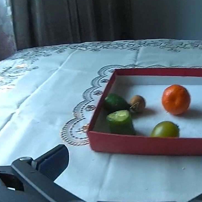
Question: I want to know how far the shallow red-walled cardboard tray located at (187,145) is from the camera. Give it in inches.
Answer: about 8.3 in

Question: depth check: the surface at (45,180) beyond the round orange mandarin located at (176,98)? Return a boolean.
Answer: false

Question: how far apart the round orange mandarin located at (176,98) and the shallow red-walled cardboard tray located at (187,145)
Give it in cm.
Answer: about 8.3 cm

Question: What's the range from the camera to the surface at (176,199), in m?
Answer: about 0.179 m

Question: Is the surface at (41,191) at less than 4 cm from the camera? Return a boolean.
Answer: false

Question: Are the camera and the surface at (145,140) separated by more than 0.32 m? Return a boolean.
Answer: false

